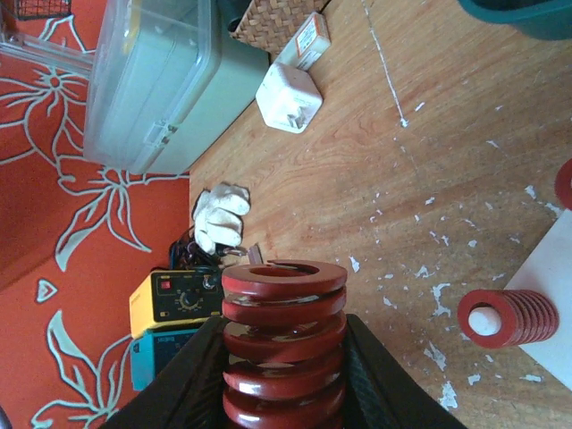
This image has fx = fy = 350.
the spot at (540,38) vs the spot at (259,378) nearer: spot at (259,378)
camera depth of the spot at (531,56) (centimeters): 23.3
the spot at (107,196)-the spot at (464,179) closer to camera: spot at (464,179)
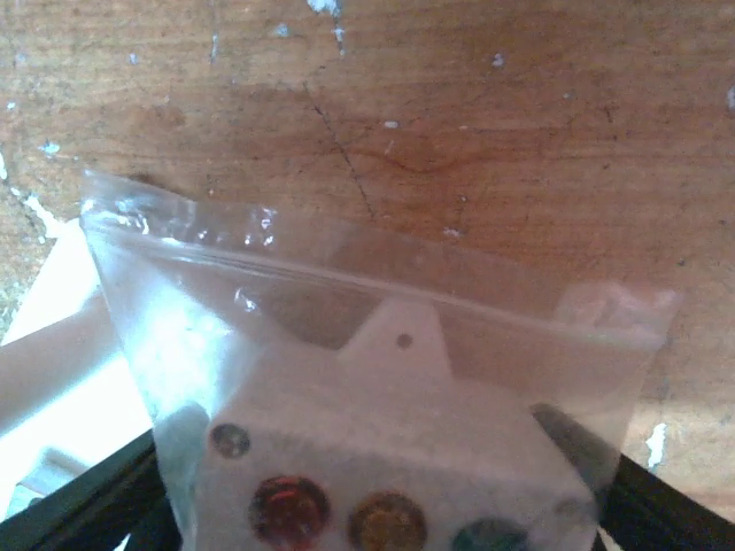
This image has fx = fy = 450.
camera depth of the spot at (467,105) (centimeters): 9.6
